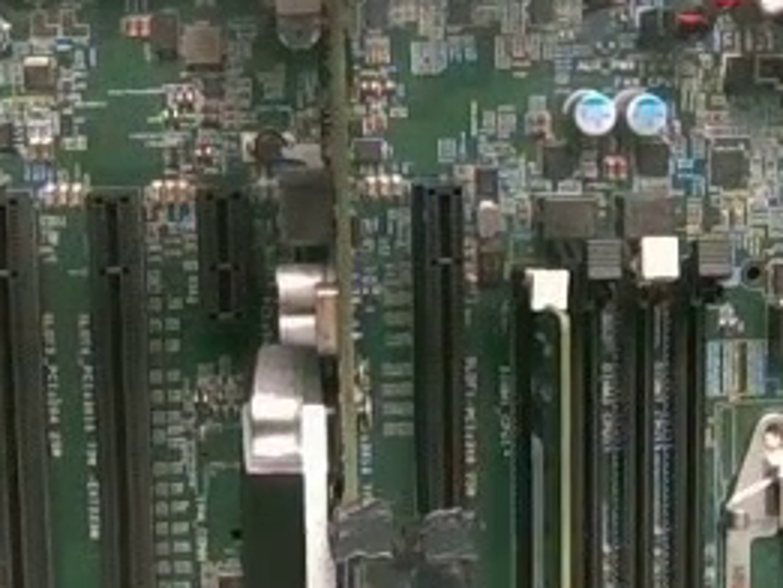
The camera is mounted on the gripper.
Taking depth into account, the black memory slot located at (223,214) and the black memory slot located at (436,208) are 4 centimeters apart.
